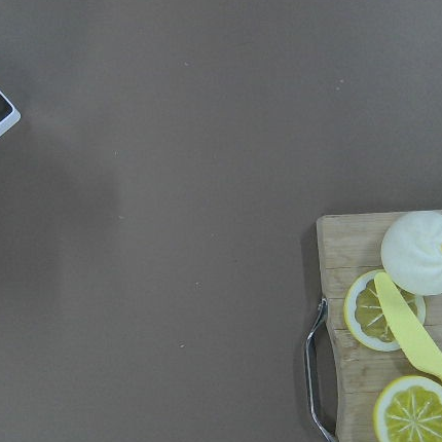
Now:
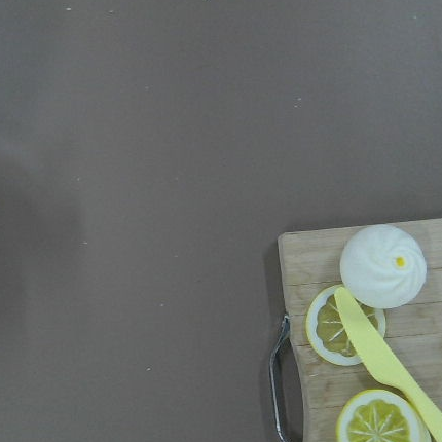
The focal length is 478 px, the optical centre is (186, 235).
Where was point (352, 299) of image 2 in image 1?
[392, 285]
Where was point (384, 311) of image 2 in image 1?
[424, 299]
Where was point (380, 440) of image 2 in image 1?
[418, 427]
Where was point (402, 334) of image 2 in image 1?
[441, 322]
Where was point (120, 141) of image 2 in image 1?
[159, 116]
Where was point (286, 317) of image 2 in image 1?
[323, 300]
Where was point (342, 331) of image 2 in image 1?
[381, 316]
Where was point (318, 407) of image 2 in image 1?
[353, 391]
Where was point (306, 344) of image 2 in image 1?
[344, 328]
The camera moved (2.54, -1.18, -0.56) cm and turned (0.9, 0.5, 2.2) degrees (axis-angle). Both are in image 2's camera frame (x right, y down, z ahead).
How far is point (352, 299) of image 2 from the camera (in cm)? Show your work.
In image 1: (392, 285)
Lens distortion: small
With the camera's turn undone = (392, 285) rotated by (-0.9, -0.5, -2.2) degrees = (389, 285)
Disparity in x = 389 - 352 = 37 px
Pixels from centre = 389 - 186 = 203 px
Depth = (focal length * move right - pixels from centre * move ahead) / disparity = (478 * 2.54 - 203 * (-0.56)) / 37 = (1214.12 - (-113.68)) / 37 = 1327.8 / 37 = 35.9 cm
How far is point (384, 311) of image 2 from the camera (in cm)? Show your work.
In image 1: (424, 299)
Lens distortion: small
With the camera's turn undone = (424, 299) rotated by (-0.9, -0.5, -2.2) degrees = (422, 297)
Disparity in x = 422 - 384 = 38 px
Pixels from centre = 422 - 186 = 236 px
Depth = (focal length * move right - pixels from centre * move ahead) / disparity = (478 * 2.54 - 236 * (-0.56)) / 38 = (1214.12 - (-132.16)) / 38 = 1346.28 / 38 = 35.4 cm
